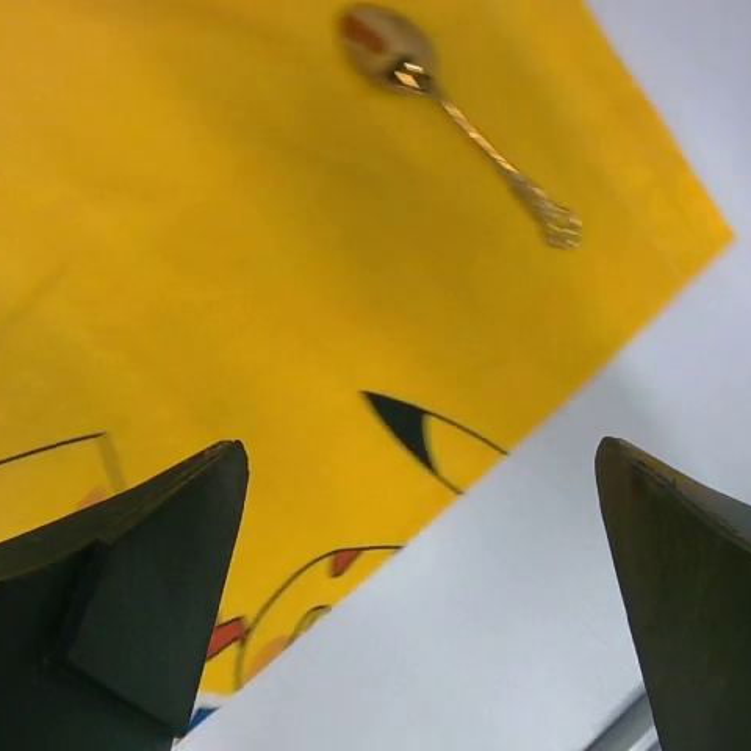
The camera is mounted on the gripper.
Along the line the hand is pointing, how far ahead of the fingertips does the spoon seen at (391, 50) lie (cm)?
22.7
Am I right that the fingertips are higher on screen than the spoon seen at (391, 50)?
no
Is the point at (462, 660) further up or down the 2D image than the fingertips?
down
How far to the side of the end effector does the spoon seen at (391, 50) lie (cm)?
1.4 to the left
